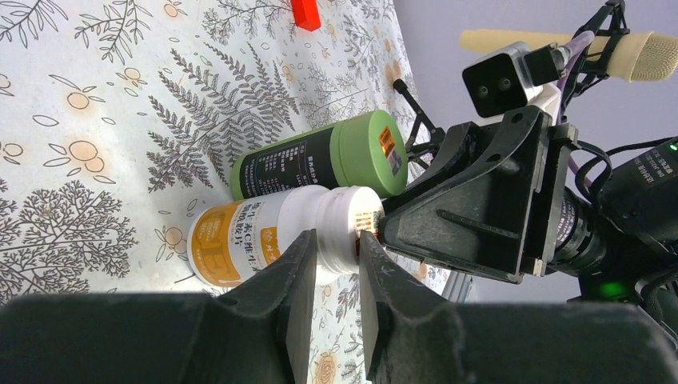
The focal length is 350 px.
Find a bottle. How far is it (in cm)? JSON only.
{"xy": [349, 154], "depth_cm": 18.0}
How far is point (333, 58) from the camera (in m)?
0.377
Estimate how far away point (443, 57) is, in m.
0.600
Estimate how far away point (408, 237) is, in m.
0.166
